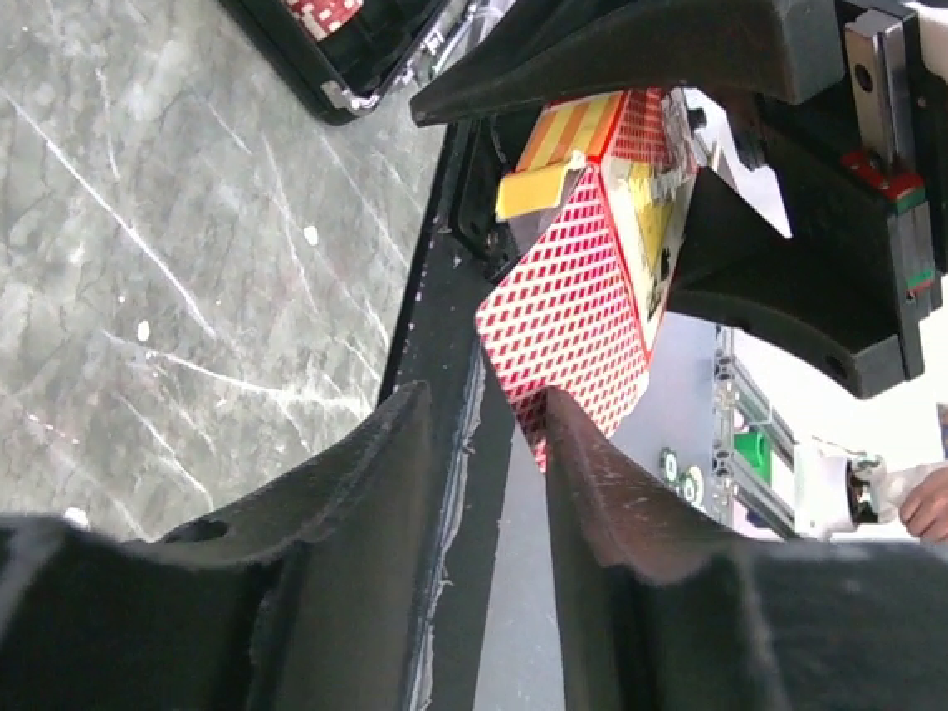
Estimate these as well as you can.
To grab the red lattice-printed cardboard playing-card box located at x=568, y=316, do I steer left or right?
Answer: Right.
